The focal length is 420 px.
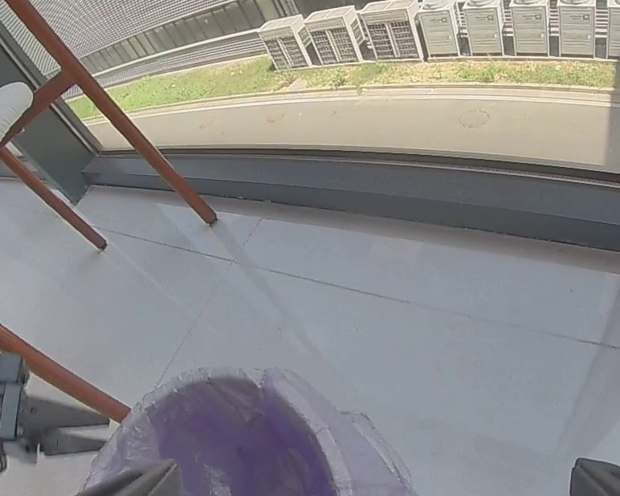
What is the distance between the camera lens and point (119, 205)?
107.5 centimetres

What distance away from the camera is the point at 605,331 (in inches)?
15.75

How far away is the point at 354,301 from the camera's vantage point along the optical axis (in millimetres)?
583

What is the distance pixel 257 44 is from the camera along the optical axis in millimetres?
615

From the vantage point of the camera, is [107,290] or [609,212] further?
[107,290]

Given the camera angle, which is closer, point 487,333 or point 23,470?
point 487,333

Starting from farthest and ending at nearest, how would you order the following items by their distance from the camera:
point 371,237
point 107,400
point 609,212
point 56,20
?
point 56,20 > point 371,237 > point 107,400 > point 609,212

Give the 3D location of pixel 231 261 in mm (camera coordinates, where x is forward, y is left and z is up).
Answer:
(745, 140, -23)

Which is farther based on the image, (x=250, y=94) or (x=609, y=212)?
(x=250, y=94)

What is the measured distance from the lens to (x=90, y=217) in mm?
1118

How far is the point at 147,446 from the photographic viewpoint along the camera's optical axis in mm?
313

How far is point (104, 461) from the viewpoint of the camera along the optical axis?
0.301 m

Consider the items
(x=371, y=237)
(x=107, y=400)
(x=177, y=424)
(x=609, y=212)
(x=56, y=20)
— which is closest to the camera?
(x=177, y=424)

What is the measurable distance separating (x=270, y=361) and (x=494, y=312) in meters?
0.313

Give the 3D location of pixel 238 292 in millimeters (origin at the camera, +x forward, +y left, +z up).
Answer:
(689, 118, -72)

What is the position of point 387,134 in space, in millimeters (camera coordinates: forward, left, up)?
(633, -117, 178)

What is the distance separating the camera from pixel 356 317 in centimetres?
56.6

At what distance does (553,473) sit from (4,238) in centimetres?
174.1

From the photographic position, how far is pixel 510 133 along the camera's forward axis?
512 millimetres

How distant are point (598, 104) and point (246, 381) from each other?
478 mm

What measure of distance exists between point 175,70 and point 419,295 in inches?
24.01

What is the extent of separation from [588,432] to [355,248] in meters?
0.412

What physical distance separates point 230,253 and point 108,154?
0.705 meters
